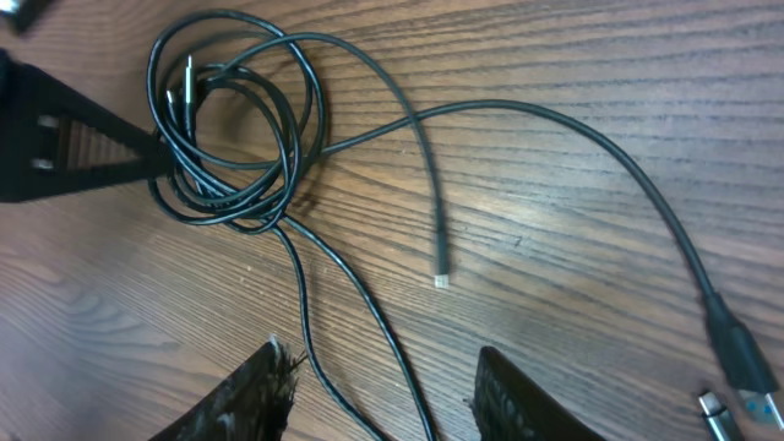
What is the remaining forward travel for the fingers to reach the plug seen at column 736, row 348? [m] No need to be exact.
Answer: Estimated 0.05 m.
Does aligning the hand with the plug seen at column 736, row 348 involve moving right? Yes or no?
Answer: Yes
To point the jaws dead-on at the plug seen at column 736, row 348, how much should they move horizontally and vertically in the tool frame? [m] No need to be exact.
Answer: The gripper should go 0.13 m right and 0.04 m down.
